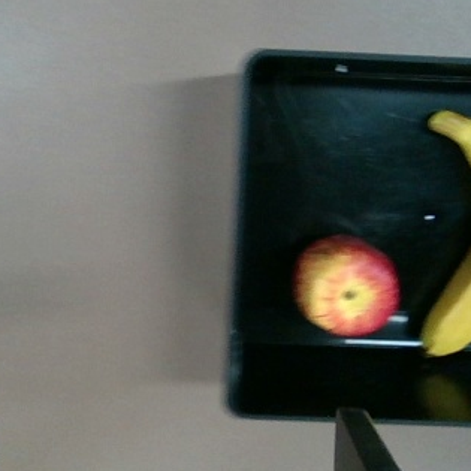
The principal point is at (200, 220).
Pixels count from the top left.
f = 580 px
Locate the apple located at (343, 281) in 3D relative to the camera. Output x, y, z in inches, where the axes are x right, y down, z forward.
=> (3.9, 1.7, 15.9)
